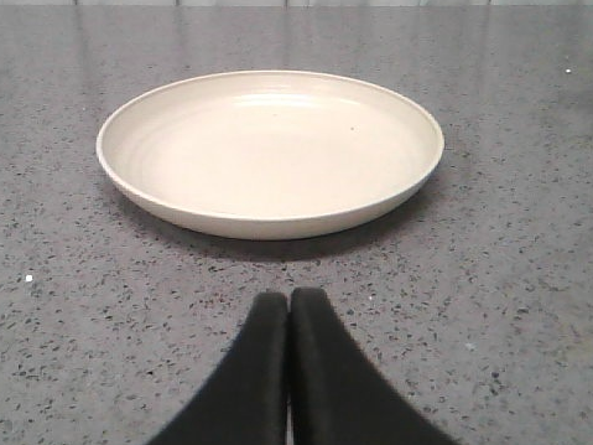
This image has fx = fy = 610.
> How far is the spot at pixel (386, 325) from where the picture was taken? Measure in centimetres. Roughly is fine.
26 cm
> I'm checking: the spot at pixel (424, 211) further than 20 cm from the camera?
yes
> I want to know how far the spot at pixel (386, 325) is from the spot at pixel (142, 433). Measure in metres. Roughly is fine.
0.10 m
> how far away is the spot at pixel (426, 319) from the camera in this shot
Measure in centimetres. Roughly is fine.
26 cm
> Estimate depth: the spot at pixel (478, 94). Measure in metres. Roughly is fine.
0.48 m
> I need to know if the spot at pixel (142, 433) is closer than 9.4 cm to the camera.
no
